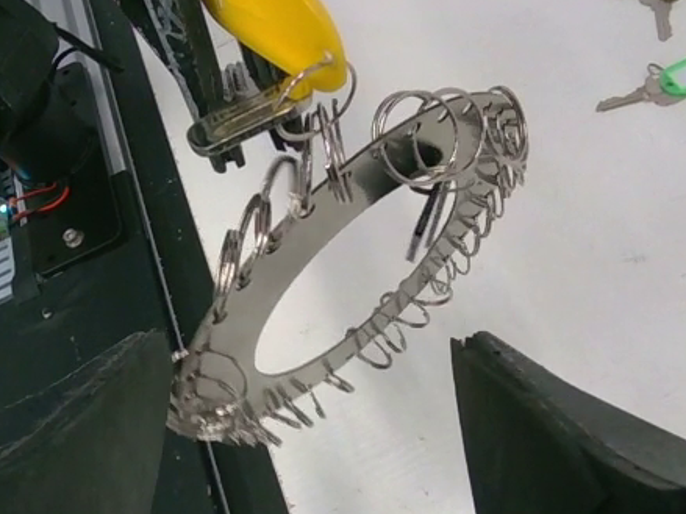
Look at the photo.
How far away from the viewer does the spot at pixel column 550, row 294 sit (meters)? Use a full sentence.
The estimated depth of the spot at pixel column 550, row 294 from the camera is 0.374 meters.
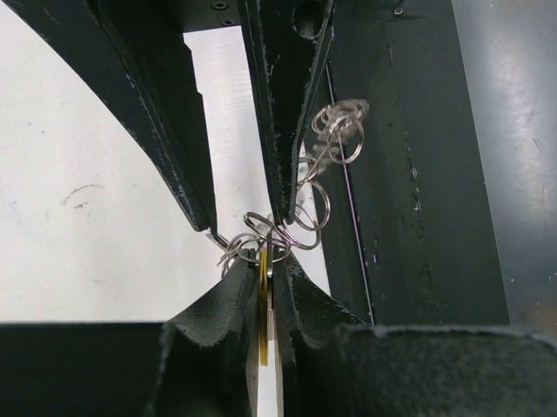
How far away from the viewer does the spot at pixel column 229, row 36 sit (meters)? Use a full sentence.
The estimated depth of the spot at pixel column 229, row 36 from the camera is 0.377 meters.
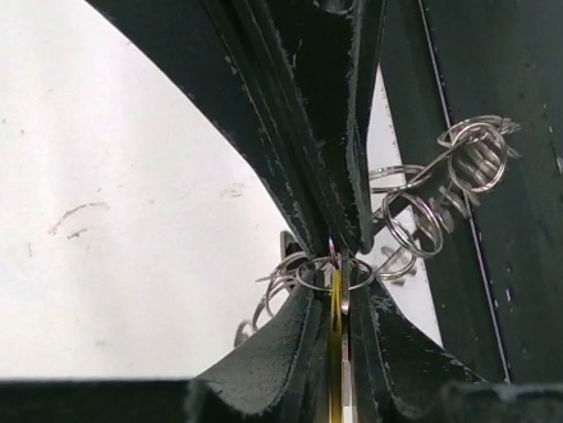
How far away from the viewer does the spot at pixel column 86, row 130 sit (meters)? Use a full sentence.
The estimated depth of the spot at pixel column 86, row 130 from the camera is 0.413 meters.
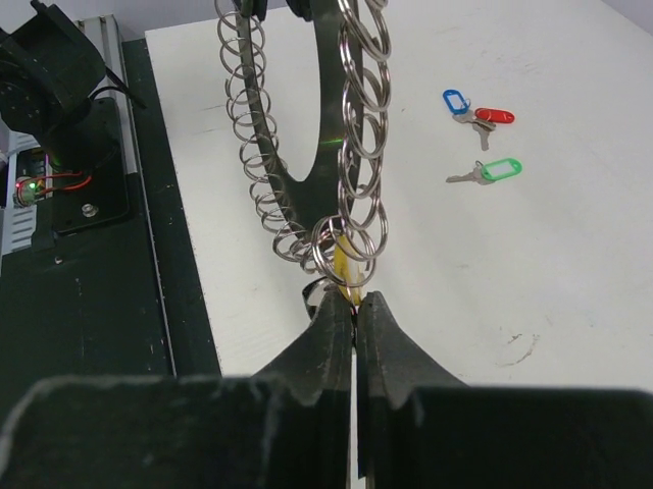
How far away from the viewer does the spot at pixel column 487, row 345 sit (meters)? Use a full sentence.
The estimated depth of the spot at pixel column 487, row 345 from the camera is 0.351 meters.
